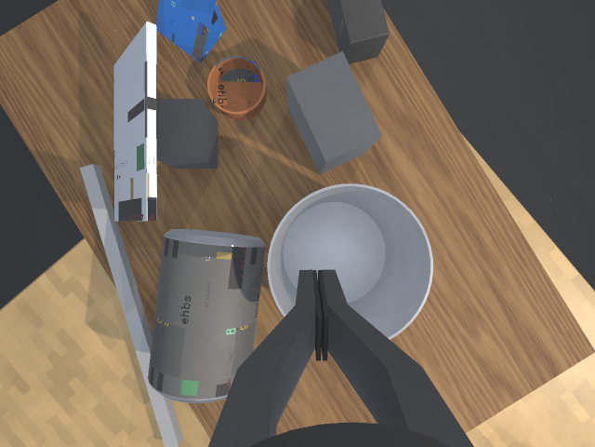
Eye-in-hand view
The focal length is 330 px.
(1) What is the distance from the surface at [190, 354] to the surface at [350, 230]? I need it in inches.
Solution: 6.1
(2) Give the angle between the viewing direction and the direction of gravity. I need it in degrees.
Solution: 0
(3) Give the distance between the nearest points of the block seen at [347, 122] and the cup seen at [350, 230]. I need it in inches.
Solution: 0.8
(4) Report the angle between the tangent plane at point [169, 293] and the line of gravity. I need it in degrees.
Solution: 57
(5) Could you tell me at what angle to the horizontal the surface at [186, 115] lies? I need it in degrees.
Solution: 0
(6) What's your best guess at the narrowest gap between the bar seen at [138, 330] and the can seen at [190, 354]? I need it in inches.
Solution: 0.8
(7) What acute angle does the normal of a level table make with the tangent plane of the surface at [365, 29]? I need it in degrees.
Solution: 90
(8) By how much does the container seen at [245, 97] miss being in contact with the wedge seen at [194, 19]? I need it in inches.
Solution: 0.8
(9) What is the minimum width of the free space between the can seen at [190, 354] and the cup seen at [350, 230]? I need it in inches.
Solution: 0.3
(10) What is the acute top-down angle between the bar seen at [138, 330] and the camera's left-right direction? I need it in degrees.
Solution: 73
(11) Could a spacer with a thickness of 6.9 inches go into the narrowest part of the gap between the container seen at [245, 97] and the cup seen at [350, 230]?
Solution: no
